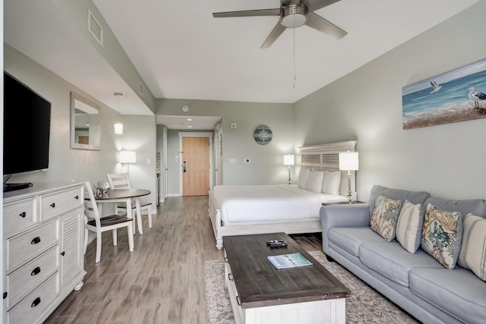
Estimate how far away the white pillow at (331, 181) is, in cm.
371.7
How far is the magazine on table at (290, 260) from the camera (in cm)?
178.8
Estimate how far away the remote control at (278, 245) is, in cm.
211.7
